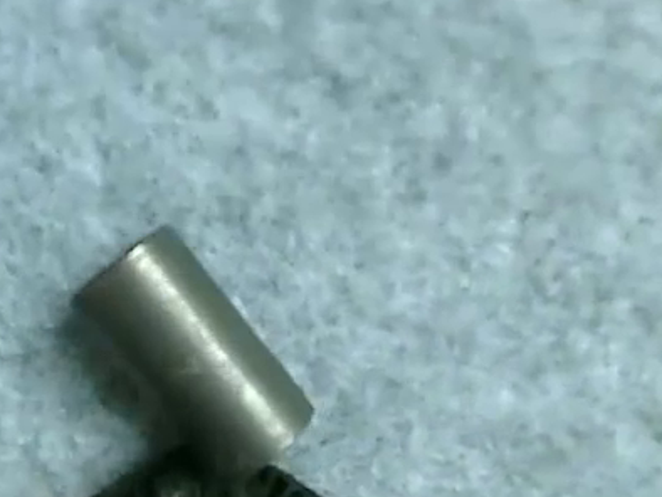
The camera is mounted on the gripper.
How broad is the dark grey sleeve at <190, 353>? Around 15 mm across.
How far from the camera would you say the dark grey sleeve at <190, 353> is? The depth is 102 mm.
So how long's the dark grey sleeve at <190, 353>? Roughly 34 mm at its longest.
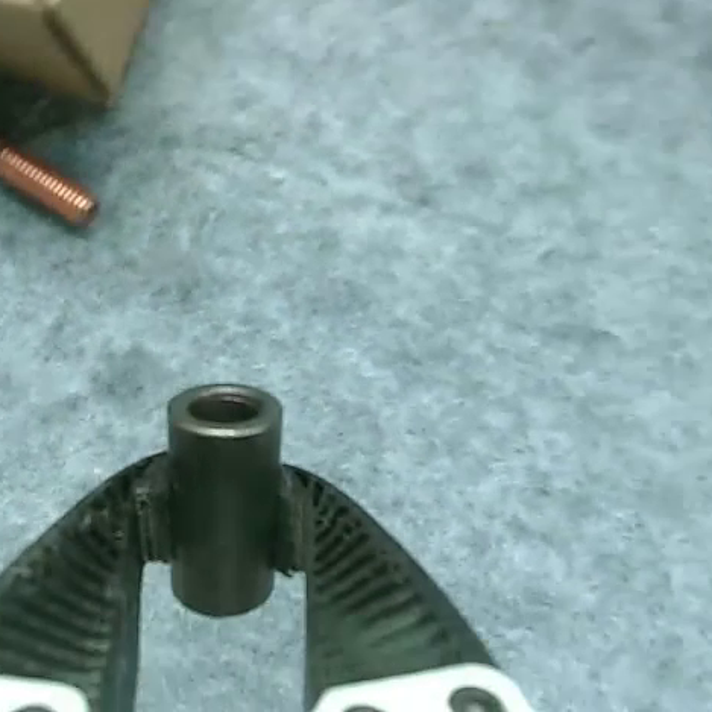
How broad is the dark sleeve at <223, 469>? Around 19 mm across.
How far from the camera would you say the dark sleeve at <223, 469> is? The depth is 105 mm.
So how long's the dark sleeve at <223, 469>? Roughly 39 mm at its longest.
